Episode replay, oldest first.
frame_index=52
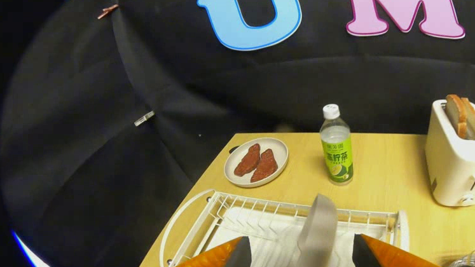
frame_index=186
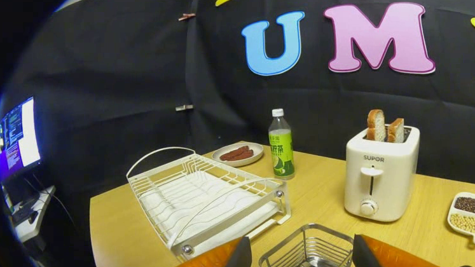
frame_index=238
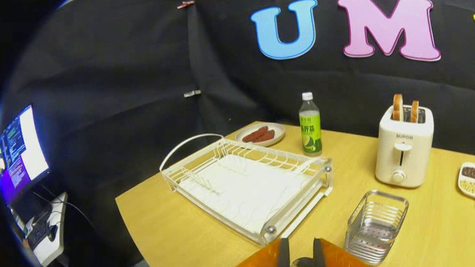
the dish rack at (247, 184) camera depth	52 centimetres
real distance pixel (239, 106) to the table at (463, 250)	112 centimetres
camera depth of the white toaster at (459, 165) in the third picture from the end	18 centimetres
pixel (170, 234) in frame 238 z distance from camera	41 centimetres
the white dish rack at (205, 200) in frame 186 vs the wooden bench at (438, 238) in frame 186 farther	the white dish rack
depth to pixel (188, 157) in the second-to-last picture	67 centimetres
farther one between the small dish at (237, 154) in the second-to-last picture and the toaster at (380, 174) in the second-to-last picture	the small dish
